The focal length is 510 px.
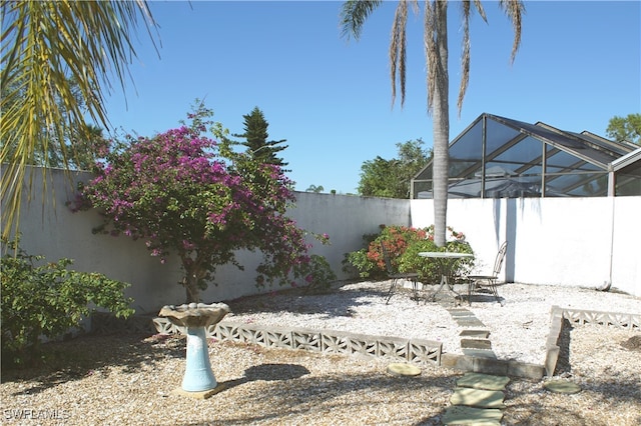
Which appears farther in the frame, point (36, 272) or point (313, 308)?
point (313, 308)

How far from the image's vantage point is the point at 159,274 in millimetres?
7508

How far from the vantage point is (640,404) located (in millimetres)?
3863

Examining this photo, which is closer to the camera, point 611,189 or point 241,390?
point 241,390

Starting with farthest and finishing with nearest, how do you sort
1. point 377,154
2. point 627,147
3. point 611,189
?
point 377,154
point 627,147
point 611,189

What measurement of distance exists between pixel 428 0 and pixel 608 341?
6.42 m

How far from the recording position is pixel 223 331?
580cm

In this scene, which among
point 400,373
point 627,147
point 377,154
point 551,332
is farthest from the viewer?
point 377,154

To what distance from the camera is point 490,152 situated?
11867 mm

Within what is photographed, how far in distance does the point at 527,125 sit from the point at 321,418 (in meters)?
10.6

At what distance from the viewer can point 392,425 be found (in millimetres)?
3434

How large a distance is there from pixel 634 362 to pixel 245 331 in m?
3.99

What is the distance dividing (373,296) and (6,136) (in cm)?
750

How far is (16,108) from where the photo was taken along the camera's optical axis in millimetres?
2002

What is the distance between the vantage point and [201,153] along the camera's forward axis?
670 cm

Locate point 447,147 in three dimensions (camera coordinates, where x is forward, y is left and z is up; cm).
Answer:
(978, -245, 127)

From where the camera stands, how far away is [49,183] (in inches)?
226

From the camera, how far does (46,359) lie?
193 inches

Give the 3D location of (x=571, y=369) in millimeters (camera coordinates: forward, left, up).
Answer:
(4727, -2342, -1463)

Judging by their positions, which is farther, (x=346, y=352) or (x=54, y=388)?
(x=346, y=352)

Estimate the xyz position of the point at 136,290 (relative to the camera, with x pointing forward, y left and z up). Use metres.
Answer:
(7.11, 2.58, -1.09)

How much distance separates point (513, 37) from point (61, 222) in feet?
26.3

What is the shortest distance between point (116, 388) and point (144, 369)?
0.51 metres
